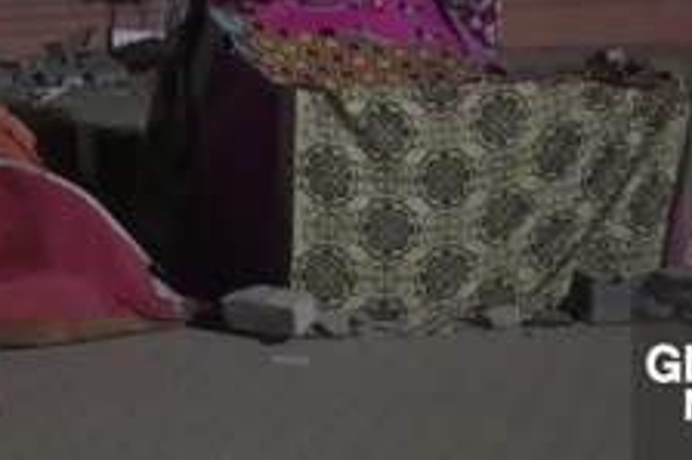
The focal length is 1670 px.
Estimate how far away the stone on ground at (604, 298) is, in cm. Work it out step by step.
Edge pixels: (566, 298), (635, 298)
Real span ≈ 31.0 cm
Span in pixels = 635 - 566 = 69 px
Distance = focal length * real span / span in pixels = 1670 * 31.0 / 69 = 750.3 cm
